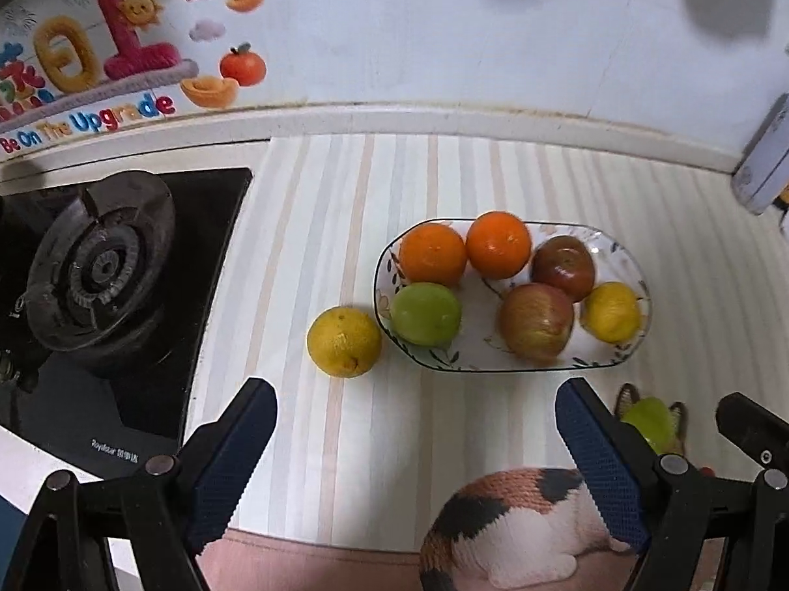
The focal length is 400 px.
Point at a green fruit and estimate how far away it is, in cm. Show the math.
Position in the image: (427, 312)
Opposite edges: (391, 308), (460, 320)
Span in the image = sqrt((460 - 391)**2 + (320 - 308)**2) = 70 px
Physical span ~ 5.7 cm
Depth = focal length * physical span / span in the image = 400 * 5.7 / 70 = 32.6 cm
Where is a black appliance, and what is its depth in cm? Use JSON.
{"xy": [72, 335], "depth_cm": 32.1}
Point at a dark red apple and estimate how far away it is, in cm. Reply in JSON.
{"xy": [561, 265], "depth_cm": 34.1}
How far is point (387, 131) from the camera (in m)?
0.500
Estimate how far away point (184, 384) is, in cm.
33.4
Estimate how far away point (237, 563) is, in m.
0.255
